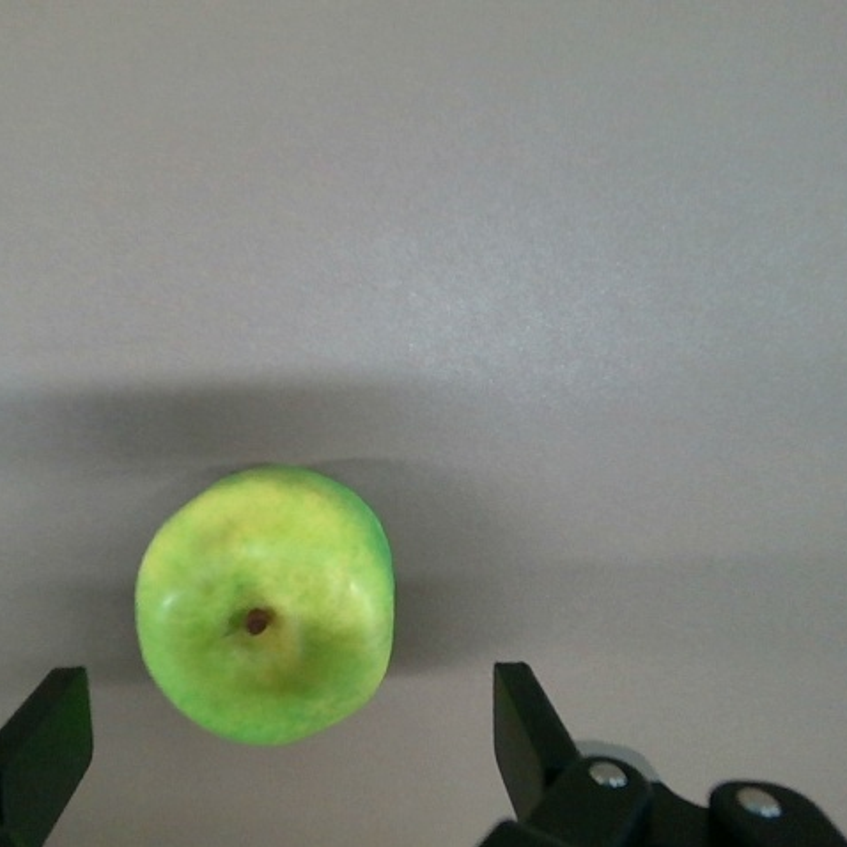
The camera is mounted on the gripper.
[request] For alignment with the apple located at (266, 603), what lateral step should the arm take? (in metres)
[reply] Left: 0.009 m
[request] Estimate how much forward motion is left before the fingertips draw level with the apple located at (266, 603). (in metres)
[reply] 0.029 m
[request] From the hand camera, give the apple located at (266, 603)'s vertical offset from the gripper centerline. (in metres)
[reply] Up: 0.008 m
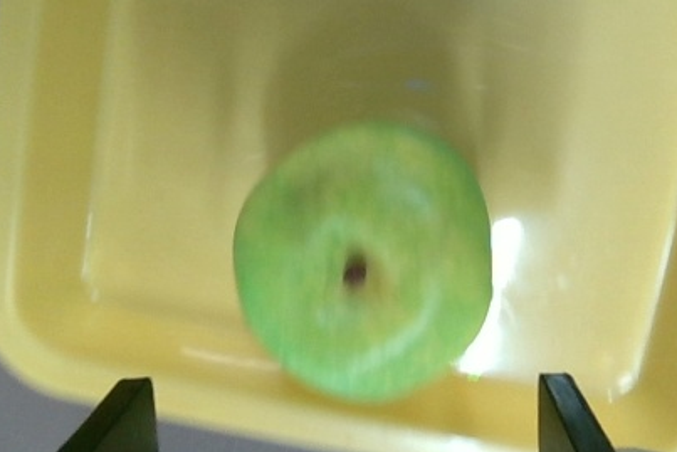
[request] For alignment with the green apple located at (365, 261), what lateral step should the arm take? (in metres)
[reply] Right: 0.004 m
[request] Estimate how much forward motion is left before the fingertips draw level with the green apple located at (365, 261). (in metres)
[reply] 0.011 m
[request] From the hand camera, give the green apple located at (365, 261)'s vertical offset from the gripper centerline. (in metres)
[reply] Up: 0.030 m
